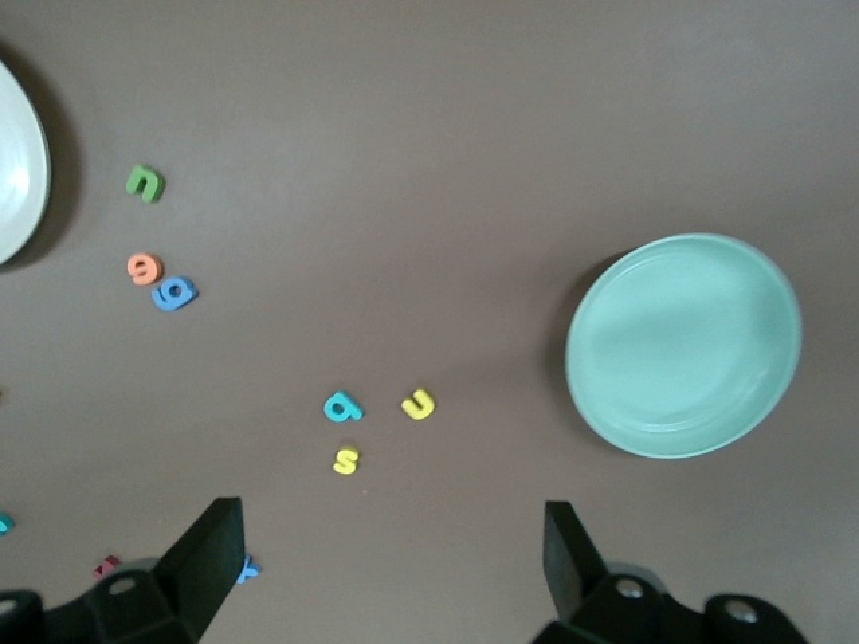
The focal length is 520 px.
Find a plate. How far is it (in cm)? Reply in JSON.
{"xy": [685, 341], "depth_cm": 46.0}
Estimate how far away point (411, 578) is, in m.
0.52
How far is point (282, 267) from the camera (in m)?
0.45
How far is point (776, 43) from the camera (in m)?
0.41
